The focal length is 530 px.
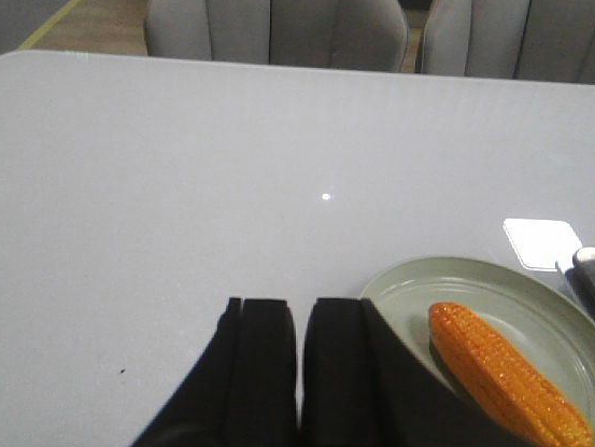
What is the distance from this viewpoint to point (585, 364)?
399mm

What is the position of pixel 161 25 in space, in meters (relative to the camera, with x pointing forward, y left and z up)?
(0.928, 0.239, 0.349)

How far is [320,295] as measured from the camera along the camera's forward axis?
0.451m

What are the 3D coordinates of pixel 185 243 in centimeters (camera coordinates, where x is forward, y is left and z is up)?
(48.9, 10.3, -1.9)

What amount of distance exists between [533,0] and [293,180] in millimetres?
808

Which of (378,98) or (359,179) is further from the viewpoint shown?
(378,98)

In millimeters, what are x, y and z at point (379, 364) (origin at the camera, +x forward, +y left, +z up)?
(86, -13, -23)

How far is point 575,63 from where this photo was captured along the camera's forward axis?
109.0cm

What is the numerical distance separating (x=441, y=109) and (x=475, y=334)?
1.465ft

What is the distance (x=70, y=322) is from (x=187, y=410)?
0.375 m

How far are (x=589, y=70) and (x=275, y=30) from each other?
0.645m

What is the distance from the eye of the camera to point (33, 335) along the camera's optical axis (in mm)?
400

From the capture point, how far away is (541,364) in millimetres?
405

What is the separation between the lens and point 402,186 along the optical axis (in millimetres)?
587

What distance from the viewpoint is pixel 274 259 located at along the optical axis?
18.97 inches

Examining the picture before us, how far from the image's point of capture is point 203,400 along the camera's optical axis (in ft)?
0.259

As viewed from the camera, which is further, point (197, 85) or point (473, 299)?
point (197, 85)

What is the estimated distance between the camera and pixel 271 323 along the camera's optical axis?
0.334ft

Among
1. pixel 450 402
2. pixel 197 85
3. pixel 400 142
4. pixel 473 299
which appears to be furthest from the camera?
pixel 197 85

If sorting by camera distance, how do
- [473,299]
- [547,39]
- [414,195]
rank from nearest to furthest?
[473,299] → [414,195] → [547,39]

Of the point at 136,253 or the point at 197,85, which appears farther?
the point at 197,85

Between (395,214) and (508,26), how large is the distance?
750 mm

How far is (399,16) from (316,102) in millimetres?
370
